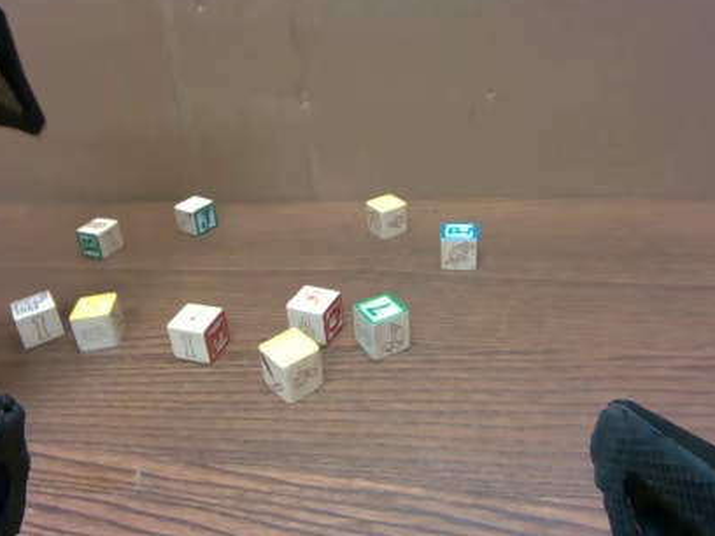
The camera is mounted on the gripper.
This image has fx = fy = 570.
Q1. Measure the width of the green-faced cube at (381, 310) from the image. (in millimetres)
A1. About 36 mm

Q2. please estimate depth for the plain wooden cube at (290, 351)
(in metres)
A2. About 0.363 m

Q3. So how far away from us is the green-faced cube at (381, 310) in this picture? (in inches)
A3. About 15.4 in

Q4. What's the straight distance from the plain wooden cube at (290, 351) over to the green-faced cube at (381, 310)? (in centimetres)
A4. About 7.0 cm

